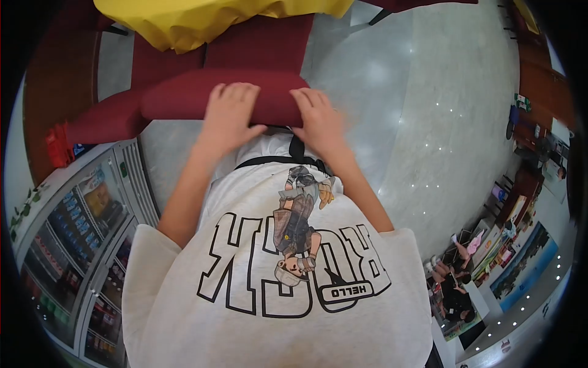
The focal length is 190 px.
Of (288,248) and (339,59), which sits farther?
(339,59)

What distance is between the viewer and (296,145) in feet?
1.259

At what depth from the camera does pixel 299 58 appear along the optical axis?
2.356 feet

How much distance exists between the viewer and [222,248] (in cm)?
17.4

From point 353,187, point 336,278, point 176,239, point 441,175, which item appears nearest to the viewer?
point 336,278

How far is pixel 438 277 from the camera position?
2615mm

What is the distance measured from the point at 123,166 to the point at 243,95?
1396 mm

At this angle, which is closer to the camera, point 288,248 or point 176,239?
point 288,248

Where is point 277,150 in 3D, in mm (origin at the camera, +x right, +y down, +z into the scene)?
(-37, -62, 387)

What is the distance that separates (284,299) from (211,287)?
0.222 ft

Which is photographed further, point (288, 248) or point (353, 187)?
point (353, 187)

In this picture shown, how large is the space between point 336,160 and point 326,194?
0.099 meters

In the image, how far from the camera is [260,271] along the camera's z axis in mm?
165

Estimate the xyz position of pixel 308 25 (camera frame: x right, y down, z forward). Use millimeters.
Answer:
(57, -688, 623)

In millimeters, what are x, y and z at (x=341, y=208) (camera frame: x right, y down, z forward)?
(73, 44, 294)

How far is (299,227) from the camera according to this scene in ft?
0.741

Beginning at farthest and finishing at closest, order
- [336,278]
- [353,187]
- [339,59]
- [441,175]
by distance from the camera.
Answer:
1. [441,175]
2. [339,59]
3. [353,187]
4. [336,278]

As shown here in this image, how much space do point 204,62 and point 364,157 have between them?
142.0cm

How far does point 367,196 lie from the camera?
0.351m

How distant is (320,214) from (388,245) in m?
0.127

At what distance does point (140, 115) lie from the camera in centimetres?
30.8

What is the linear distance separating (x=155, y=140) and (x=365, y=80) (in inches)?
68.77

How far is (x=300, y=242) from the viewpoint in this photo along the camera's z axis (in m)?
0.212
